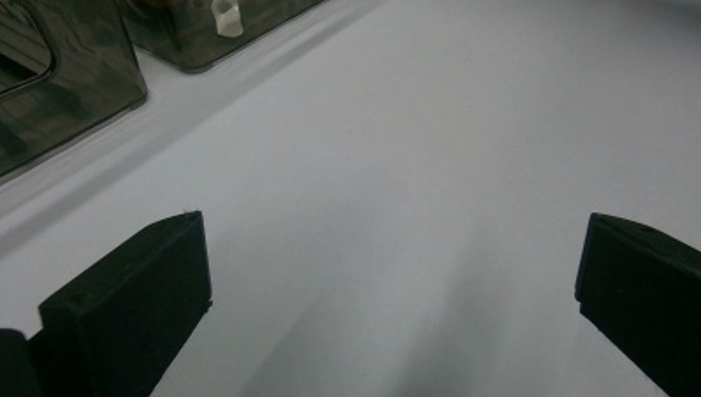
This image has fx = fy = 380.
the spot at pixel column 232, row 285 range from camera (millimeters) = 135
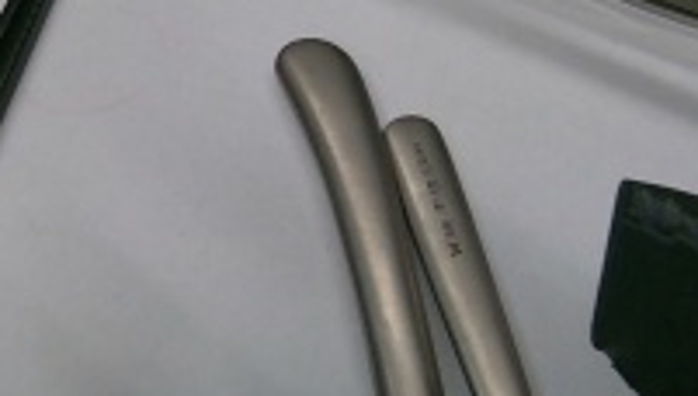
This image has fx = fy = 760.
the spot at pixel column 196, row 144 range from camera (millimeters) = 169
